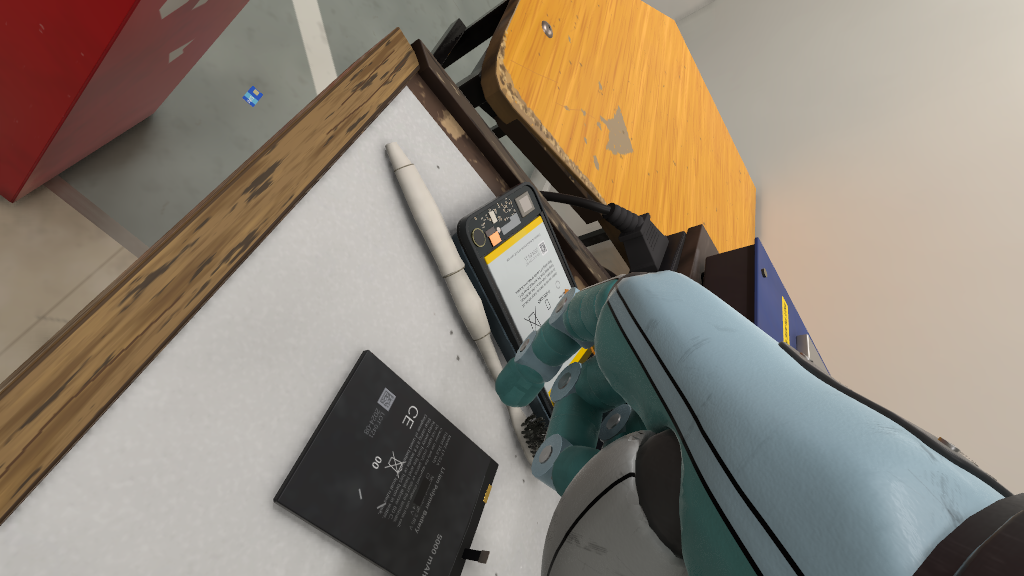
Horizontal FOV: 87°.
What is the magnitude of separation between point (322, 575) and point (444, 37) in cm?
56.8

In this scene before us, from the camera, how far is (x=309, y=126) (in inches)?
8.51

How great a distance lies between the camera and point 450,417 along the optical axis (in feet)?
0.788

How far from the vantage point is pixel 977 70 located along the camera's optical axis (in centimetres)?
90.2

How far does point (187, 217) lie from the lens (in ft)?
0.607

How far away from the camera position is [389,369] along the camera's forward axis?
0.217 m

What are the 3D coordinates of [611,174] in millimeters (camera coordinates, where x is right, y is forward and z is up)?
(100, 545, 114)

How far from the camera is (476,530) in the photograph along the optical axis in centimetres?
23.7

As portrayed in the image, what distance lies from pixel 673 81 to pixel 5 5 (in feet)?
2.430

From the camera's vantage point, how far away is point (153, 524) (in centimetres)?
14.9

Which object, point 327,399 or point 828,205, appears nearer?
point 327,399

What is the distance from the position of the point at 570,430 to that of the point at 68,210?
0.906 meters

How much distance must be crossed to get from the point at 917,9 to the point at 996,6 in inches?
6.35

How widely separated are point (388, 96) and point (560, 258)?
130 millimetres

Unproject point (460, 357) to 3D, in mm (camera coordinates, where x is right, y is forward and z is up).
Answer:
(-24, 254, -32)

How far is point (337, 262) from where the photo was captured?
0.214 metres

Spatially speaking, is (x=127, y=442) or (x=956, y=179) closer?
(x=127, y=442)

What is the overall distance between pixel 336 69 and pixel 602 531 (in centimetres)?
131.2

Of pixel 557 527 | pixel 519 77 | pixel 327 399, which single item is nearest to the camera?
pixel 557 527

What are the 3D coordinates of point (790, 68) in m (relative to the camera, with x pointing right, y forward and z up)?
(0.649, 1.268, 0.511)

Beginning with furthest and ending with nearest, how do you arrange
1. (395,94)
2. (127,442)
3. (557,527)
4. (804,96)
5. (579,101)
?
(804,96), (579,101), (395,94), (127,442), (557,527)

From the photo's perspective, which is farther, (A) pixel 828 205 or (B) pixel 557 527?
(A) pixel 828 205

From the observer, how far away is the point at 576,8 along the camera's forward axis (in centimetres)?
57.4
